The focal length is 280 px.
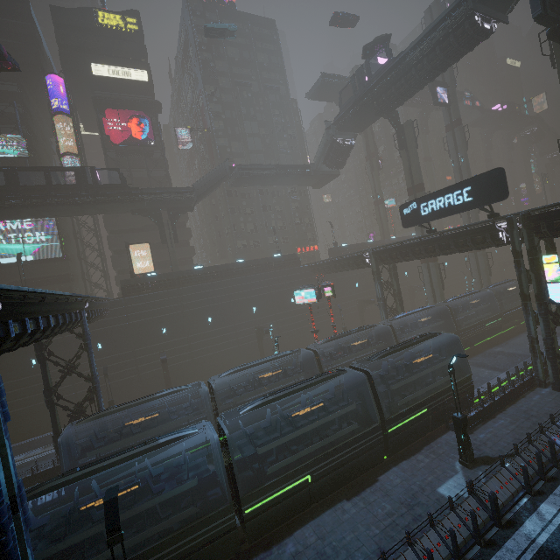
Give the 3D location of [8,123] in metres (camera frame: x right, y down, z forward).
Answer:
(-36.69, -21.09, 37.81)

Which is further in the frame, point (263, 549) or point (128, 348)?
point (128, 348)

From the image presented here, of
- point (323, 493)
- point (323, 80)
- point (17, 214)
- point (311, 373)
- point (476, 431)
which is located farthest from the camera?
point (323, 80)

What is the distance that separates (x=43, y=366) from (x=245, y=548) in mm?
16126

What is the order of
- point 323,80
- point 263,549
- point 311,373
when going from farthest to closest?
point 323,80 > point 311,373 > point 263,549

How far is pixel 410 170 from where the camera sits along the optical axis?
35.8 meters

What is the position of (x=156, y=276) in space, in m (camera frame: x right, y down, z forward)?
(-15.06, -0.37, 34.06)

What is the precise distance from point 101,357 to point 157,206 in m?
19.7

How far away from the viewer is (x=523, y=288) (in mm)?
19234

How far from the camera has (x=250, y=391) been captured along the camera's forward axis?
20.6 metres

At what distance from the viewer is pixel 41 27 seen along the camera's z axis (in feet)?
256

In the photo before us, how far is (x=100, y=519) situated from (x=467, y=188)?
2550 centimetres

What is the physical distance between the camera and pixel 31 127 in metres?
39.9

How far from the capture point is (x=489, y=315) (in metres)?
32.2

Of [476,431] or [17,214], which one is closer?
[476,431]

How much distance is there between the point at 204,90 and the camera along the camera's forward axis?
47688 millimetres

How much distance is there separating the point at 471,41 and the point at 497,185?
16.9 meters

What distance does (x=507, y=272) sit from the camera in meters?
65.8

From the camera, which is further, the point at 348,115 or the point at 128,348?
the point at 348,115

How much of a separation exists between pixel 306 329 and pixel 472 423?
2601 centimetres

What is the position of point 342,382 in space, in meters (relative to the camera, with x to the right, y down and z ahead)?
(4.98, 8.18, 22.28)

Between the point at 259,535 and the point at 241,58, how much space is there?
66.9 m

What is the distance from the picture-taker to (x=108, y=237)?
134ft
